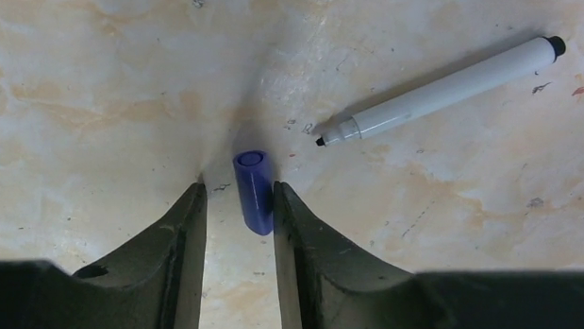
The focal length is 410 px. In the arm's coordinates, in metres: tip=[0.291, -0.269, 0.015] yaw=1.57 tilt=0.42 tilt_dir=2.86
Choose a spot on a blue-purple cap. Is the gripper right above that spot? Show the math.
Blue-purple cap: at (251, 162)
Spot straight below the gripper: (239, 191)
Error right in the image ~ 0.003 m
Error up in the image ~ 0.014 m
Image right, in the arm's axes = (cos(yaw), sin(yaw)) = (cos(1.57), sin(1.57)) = (0.001, 1.000)
Image up, in the arm's axes = (-sin(yaw), cos(yaw)) = (-1.000, 0.001)
Move = error right * image right + error up * image up = 0.003 * (0.001, 1.000) + 0.014 * (-1.000, 0.001) = (-0.014, 0.003) m
New position = tip + move = (0.291, -0.269) + (-0.014, 0.003) = (0.277, -0.266) m
Distance to move = sqrt((-0.014)**2 + 0.003**2) = 0.014 m
Lined up (within 0.02 m)? 0.014 < 0.02, so yes
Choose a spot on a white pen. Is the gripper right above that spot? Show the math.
White pen: at (537, 53)
Spot straight below the gripper: (239, 191)
Error right in the image ~ 0.096 m
Error up in the image ~ 0.050 m
Image right, in the arm's axes = (cos(yaw), sin(yaw)) = (cos(1.57), sin(1.57)) = (0.001, 1.000)
Image up, in the arm's axes = (-sin(yaw), cos(yaw)) = (-1.000, 0.001)
Move = error right * image right + error up * image up = 0.096 * (0.001, 1.000) + 0.050 * (-1.000, 0.001) = (-0.050, 0.096) m
New position = tip + move = (0.291, -0.269) + (-0.050, 0.096) = (0.241, -0.173) m
Distance to move = sqrt((-0.050)**2 + 0.096**2) = 0.108 m
Lined up (within 0.02 m)? 0.108 >= 0.02, so no
